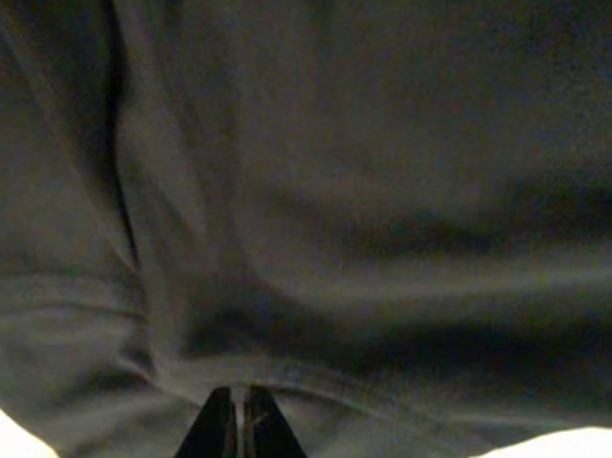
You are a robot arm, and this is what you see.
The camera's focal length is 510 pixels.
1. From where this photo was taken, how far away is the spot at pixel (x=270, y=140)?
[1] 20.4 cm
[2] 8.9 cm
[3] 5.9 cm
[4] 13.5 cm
[4]
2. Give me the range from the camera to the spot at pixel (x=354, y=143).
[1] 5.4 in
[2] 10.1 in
[1]
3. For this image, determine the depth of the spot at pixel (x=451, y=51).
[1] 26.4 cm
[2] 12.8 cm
[2]
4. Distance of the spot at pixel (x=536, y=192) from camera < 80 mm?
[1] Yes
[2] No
[2]
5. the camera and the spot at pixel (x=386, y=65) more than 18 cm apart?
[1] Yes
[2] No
[2]
